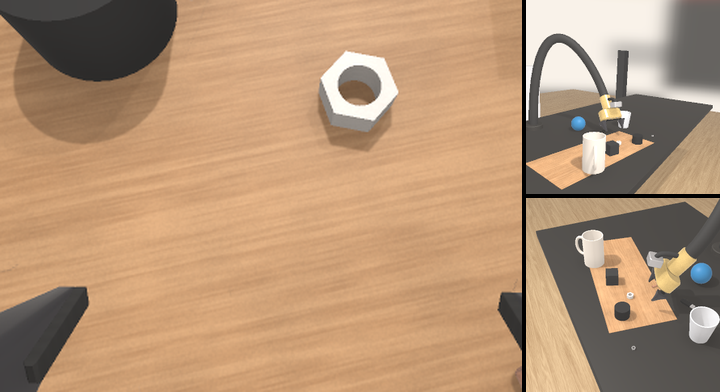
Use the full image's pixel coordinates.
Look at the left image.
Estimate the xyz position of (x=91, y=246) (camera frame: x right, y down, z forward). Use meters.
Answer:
(-0.046, 0.014, 0.142)

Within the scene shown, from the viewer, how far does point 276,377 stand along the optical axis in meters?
0.133

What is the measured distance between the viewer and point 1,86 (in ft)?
0.503

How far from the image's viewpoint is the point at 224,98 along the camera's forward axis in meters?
0.149

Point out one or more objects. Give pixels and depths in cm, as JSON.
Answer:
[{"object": "nut", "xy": [365, 74], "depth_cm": 14.3}]

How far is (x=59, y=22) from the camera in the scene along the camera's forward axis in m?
0.120

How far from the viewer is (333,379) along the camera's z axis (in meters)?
0.132

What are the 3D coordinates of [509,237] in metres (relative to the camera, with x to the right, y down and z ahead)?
(0.070, 0.012, 0.137)

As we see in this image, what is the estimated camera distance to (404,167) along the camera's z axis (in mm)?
143

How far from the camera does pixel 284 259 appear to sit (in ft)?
0.456

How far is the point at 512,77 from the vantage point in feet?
0.481
